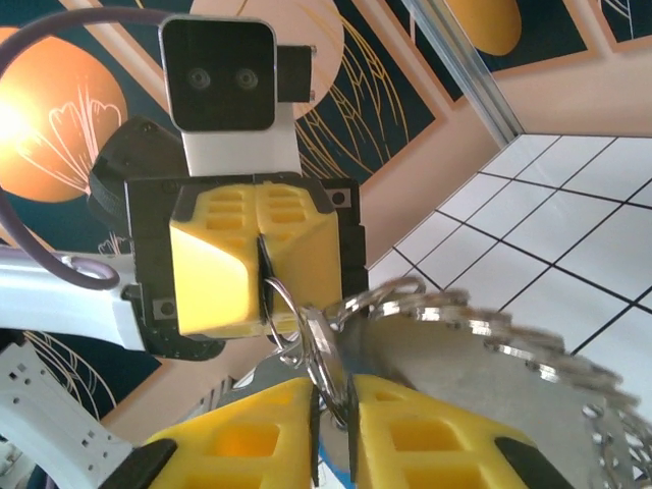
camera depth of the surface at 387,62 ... 70cm
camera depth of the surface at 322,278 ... 12cm
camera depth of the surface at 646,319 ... 32cm
